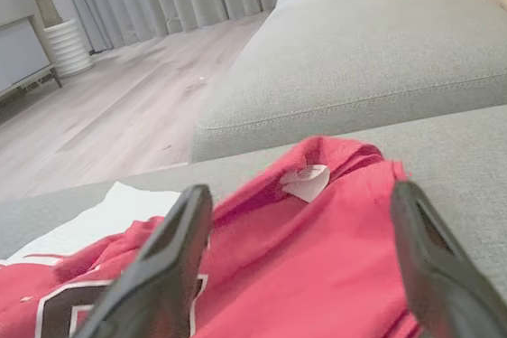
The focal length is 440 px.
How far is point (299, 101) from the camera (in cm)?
62.6
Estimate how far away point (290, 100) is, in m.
0.631
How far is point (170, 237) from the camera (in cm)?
9.2
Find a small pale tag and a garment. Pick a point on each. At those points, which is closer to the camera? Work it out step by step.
Small pale tag: at (304, 183), depth ≈ 29.7 cm
Garment: at (304, 327), depth ≈ 20.9 cm
Depths: 20.9 < 29.7
Answer: garment
